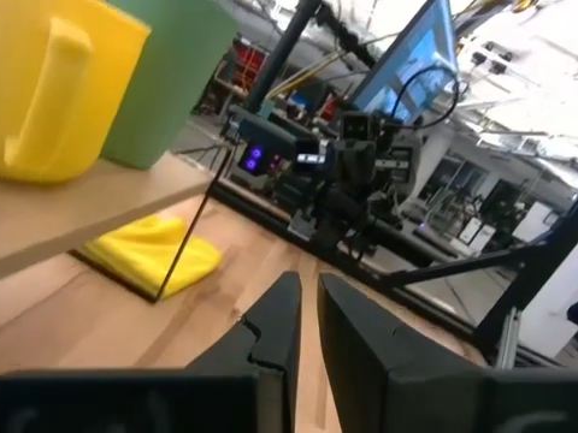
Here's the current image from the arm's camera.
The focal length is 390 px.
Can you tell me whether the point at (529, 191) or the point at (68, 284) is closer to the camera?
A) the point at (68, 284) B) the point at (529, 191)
A) the point at (68, 284)

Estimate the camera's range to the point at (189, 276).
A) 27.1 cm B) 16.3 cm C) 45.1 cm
C) 45.1 cm

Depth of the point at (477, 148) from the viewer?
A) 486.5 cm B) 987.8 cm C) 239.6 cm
A) 486.5 cm

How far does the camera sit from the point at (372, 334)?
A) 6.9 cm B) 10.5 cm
A) 6.9 cm

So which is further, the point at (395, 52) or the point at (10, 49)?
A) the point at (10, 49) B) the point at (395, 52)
B) the point at (395, 52)

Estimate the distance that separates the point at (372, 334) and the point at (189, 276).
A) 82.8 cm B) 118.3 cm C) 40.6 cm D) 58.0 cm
C) 40.6 cm

